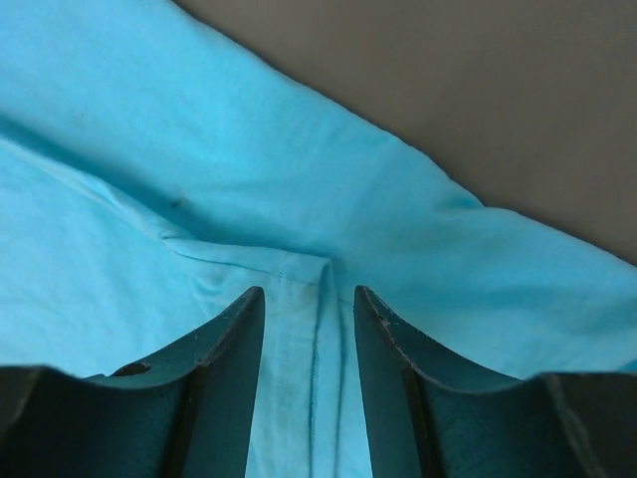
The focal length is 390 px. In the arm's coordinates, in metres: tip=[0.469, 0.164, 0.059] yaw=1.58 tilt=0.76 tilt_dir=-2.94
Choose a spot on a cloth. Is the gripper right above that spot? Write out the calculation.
Cloth: pixel (175, 176)
Spot straight below the gripper: (322, 276)
Offset right in the image ≈ -0.073 m
Offset up in the image ≈ 0.046 m
Image right, in the arm's axes = (cos(yaw), sin(yaw)) = (cos(1.58), sin(1.58)) = (-0.009, 1.000)
Image up, in the arm's axes = (-sin(yaw), cos(yaw)) = (-1.000, -0.009)
Move = offset right × image right + offset up × image up = -0.073 × (-0.009, 1.000) + 0.046 × (-1.000, -0.009) = (-0.045, -0.073) m
New position = tip + move = (0.469, 0.164) + (-0.045, -0.073) = (0.424, 0.091) m
Length of the move = √((-0.045)² + (-0.073)²) = 0.086 m
Lined up (within 0.02 m)? 0.086 ≥ 0.02, so no
